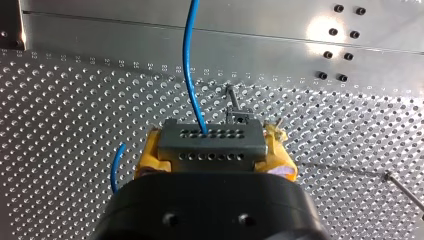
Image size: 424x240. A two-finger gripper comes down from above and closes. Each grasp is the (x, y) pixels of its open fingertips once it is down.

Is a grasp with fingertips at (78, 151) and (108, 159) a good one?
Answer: No

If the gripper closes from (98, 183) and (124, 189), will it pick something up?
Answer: No

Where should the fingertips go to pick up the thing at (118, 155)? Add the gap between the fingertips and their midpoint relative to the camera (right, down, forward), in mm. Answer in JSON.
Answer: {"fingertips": [[101, 157], [130, 164]], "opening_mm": 46, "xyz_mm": [-149, 59, 472]}

